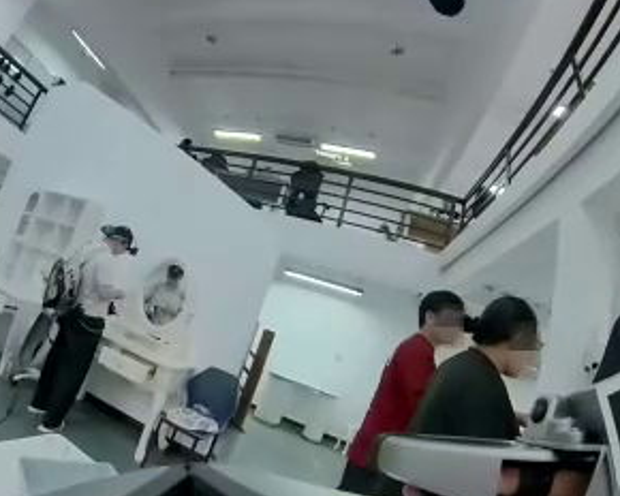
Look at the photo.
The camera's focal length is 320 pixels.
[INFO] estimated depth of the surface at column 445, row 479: 0.5 ft.
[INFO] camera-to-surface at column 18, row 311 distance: 5.7 ft.
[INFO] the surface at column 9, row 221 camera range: 7.1 ft.
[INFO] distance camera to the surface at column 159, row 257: 7.7 ft.
